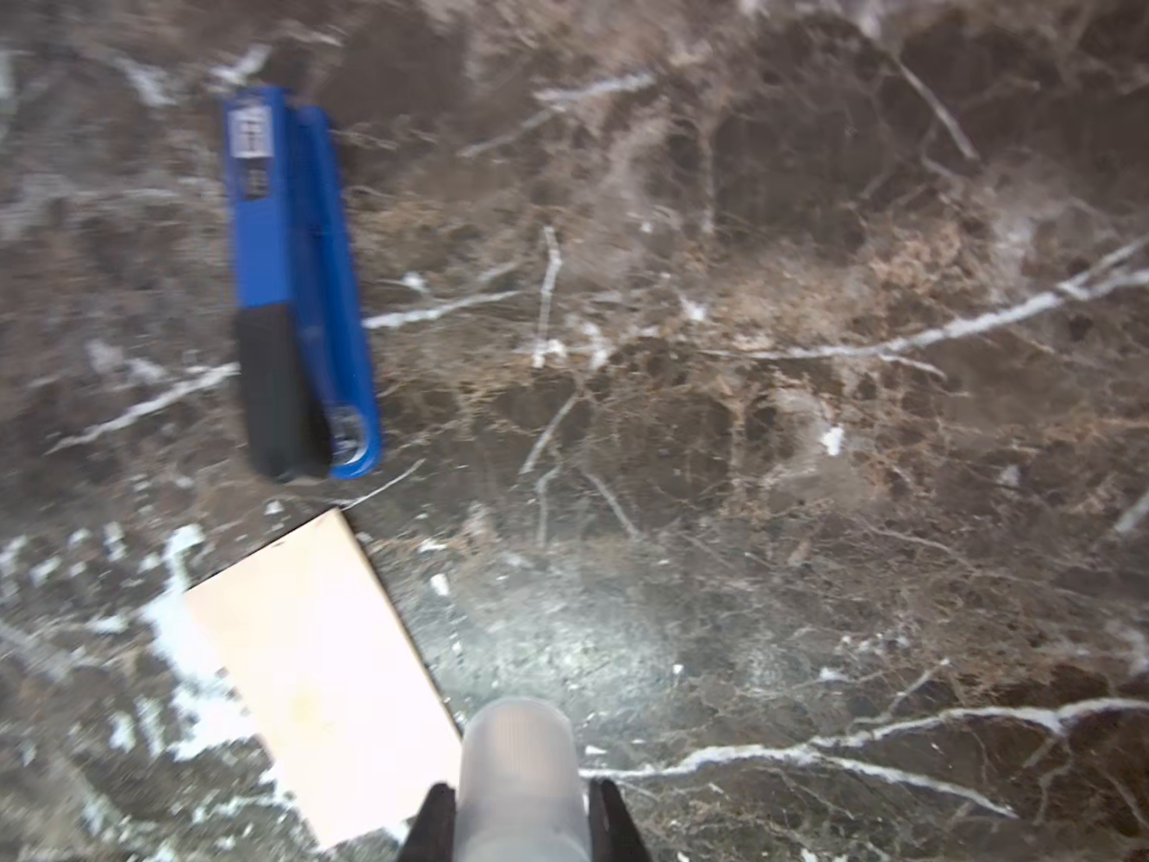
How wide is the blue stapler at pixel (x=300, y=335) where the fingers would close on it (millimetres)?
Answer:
about 52 millimetres
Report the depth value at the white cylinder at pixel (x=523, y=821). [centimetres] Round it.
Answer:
about 8 centimetres
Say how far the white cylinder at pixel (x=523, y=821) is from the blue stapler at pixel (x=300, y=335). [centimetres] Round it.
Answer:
about 18 centimetres
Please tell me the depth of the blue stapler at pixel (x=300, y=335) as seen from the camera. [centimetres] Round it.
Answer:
about 20 centimetres
